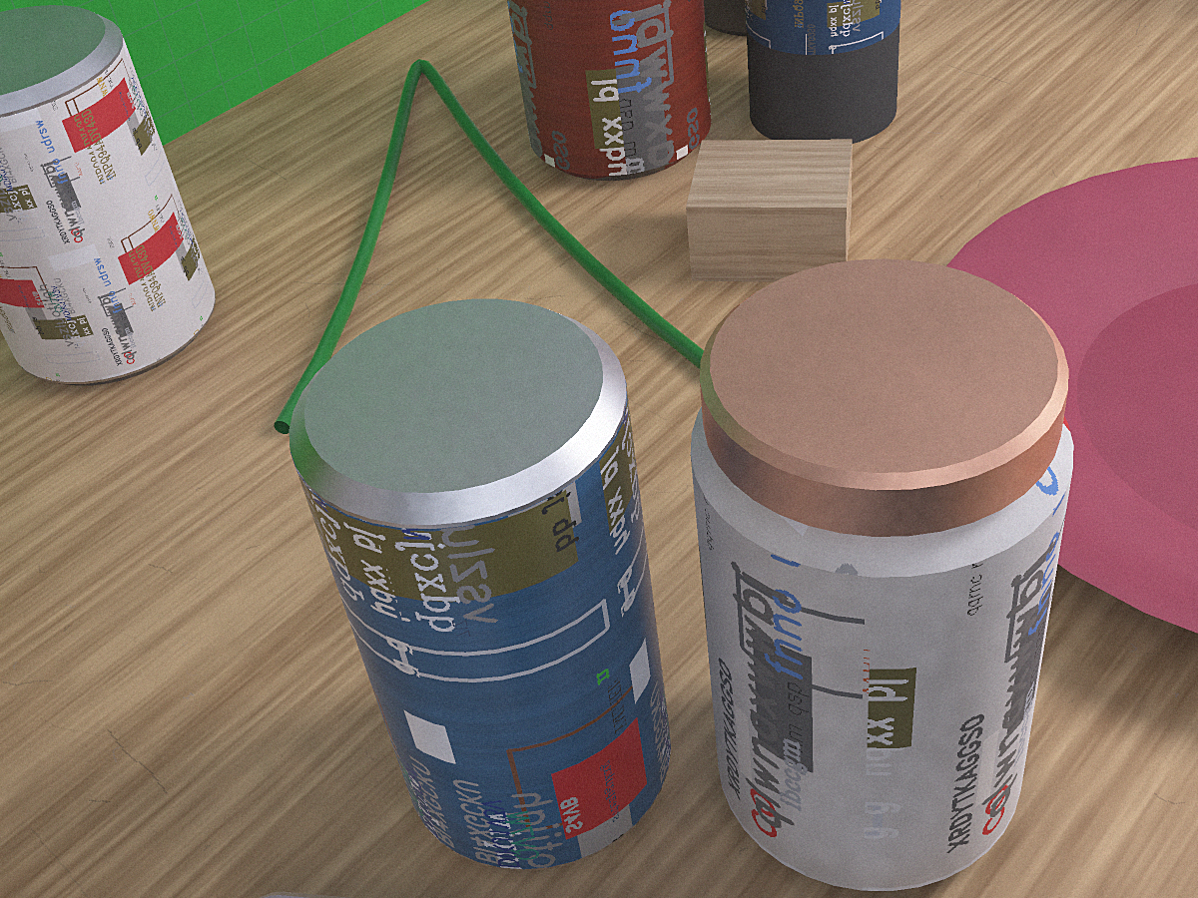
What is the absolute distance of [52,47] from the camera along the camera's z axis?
43.6 centimetres

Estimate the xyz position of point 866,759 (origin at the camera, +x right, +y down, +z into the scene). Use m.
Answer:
(0.053, 0.061, 0.273)

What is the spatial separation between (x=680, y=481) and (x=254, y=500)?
0.13 metres

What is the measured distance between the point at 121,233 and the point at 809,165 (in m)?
0.23

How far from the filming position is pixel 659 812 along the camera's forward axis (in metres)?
0.33

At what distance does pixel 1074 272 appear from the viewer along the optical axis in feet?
1.49

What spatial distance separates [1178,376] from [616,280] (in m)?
0.19

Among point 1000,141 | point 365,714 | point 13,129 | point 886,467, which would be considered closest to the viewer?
point 886,467

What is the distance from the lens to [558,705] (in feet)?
0.93

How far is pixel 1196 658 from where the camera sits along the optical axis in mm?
349

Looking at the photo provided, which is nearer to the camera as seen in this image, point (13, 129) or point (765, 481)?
point (765, 481)

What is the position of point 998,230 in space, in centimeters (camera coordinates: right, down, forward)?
(13.3, -7.3, 46.1)

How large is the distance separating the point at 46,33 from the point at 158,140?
0.154ft

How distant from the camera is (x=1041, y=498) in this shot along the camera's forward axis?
9.61 inches

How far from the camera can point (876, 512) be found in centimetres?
23.1

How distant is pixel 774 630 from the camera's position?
0.26m

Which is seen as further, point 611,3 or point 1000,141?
point 1000,141

